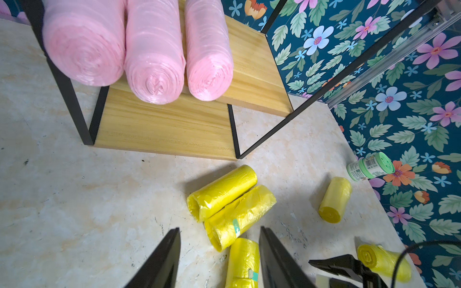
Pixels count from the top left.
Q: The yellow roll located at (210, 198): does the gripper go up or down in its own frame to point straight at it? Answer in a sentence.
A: In gripper coordinates, the vertical direction toward the yellow roll located at (210, 198) is down.
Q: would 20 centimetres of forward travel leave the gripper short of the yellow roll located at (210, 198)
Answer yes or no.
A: No
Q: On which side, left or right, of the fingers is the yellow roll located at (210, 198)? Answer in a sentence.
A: To reach the yellow roll located at (210, 198), the hand has to go left.
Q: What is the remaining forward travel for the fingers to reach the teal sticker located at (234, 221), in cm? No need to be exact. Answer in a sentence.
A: Along the tool axis, the teal sticker located at (234, 221) sits beyond the tool tip by 12 centimetres.
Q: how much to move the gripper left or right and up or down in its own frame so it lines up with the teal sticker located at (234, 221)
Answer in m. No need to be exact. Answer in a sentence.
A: In the gripper's own frame, pointing the fingers straight at the teal sticker located at (234, 221) calls for a shift of 0.02 metres right and 0.14 metres down.
